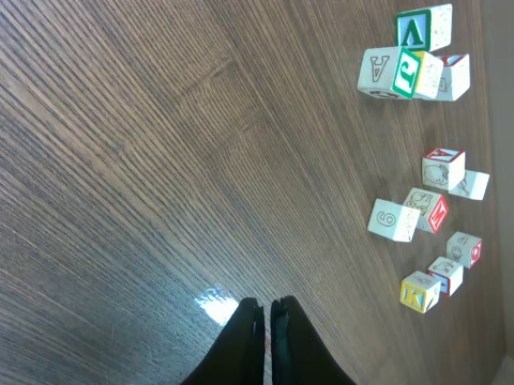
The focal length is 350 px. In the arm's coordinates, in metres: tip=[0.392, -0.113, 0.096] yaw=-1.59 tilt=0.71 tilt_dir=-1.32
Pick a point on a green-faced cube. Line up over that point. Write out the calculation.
Green-faced cube: pixel (424, 25)
Where the gripper would land: (133, 212)
Gap right in the image ≈ 0.211 m
Gap up in the image ≈ 0.108 m
Image right, in the arm's axes = (cos(yaw), sin(yaw)) = (cos(-1.59), sin(-1.59)) = (-0.019, -1.000)
Image up, in the arm's axes = (-sin(yaw), cos(yaw)) = (1.000, -0.019)
Move = gap right · image right + gap up · image up = 0.211 · (-0.019, -1.000) + 0.108 · (1.000, -0.019) = (0.104, -0.213) m
New position = tip + move = (0.392, -0.113) + (0.104, -0.213) = (0.496, -0.326) m
Length of the move = √(0.104² + (-0.213)²) = 0.237 m
Already lined up (within 0.02 m)? 0.237 ≥ 0.02, so no
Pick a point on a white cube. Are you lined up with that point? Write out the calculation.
White cube: pixel (393, 220)
Where the gripper would land: (133, 212)
Gap right in the image ≈ 0.202 m
Gap up in the image ≈ -0.044 m
Image right, in the arm's axes = (cos(yaw), sin(yaw)) = (cos(-1.59), sin(-1.59)) = (-0.019, -1.000)
Image up, in the arm's axes = (-sin(yaw), cos(yaw)) = (1.000, -0.019)
Move = gap right · image right + gap up · image up = 0.202 · (-0.019, -1.000) + (-0.044) · (1.000, -0.019) = (-0.048, -0.201) m
New position = tip + move = (0.392, -0.113) + (-0.048, -0.201) = (0.344, -0.314) m
Length of the move = √((-0.048)² + (-0.201)²) = 0.207 m
Lined up (within 0.02 m)? 0.207 ≥ 0.02, so no
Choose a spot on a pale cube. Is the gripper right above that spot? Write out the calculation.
Pale cube: pixel (419, 294)
Where the gripper would land: (133, 212)
Gap right in the image ≈ 0.278 m
Gap up in the image ≈ -0.147 m
Image right, in the arm's axes = (cos(yaw), sin(yaw)) = (cos(-1.59), sin(-1.59)) = (-0.019, -1.000)
Image up, in the arm's axes = (-sin(yaw), cos(yaw)) = (1.000, -0.019)
Move = gap right · image right + gap up · image up = 0.278 · (-0.019, -1.000) + (-0.147) · (1.000, -0.019) = (-0.152, -0.275) m
New position = tip + move = (0.392, -0.113) + (-0.152, -0.275) = (0.240, -0.388) m
Length of the move = √((-0.152)² + (-0.275)²) = 0.314 m
Lined up (within 0.02 m)? 0.314 ≥ 0.02, so no
